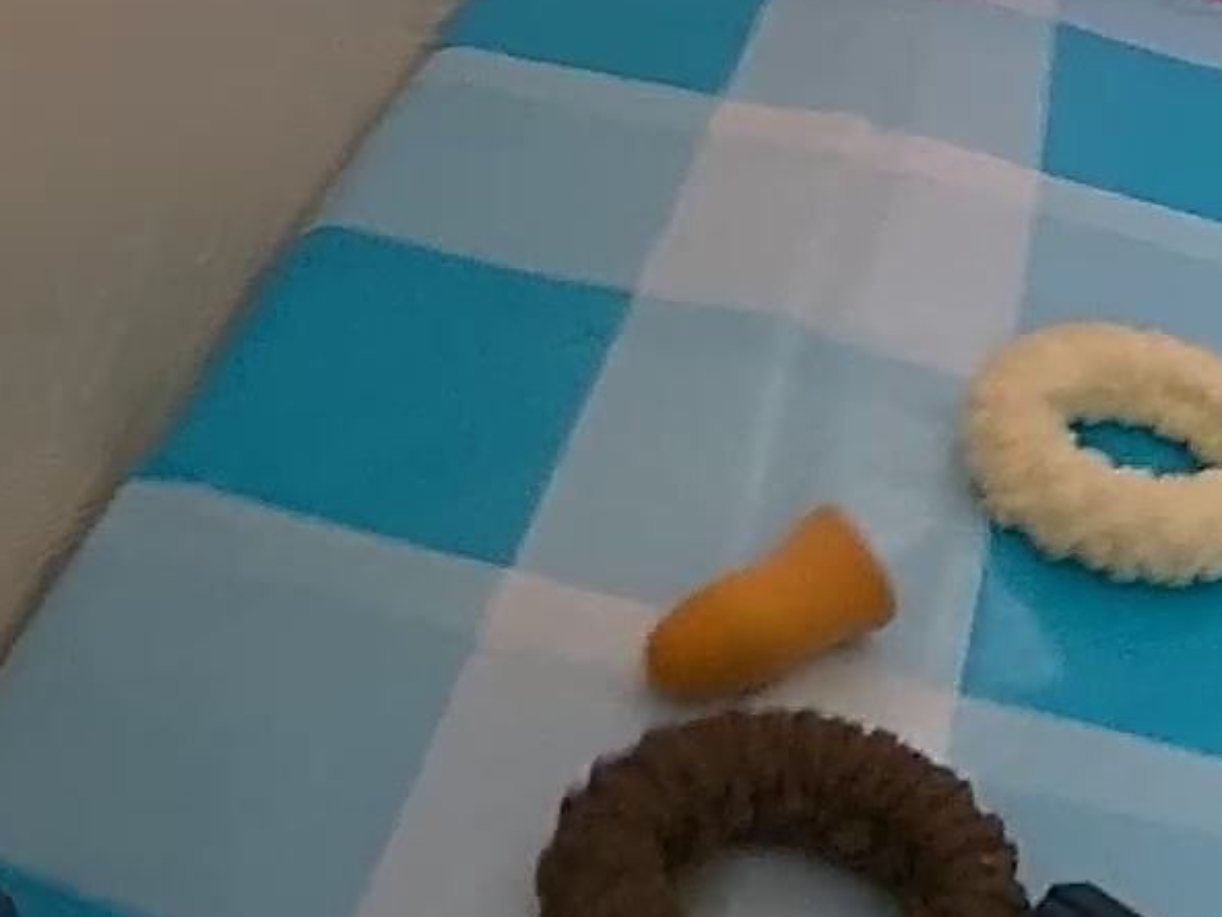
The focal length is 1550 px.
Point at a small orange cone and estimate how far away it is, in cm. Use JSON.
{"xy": [810, 593], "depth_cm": 16.9}
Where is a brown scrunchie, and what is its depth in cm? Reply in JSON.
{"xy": [832, 789], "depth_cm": 15.5}
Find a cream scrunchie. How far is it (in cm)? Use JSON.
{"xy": [1097, 511], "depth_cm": 18.2}
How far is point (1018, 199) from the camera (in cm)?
24.1
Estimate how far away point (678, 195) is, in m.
0.238
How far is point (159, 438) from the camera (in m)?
0.206
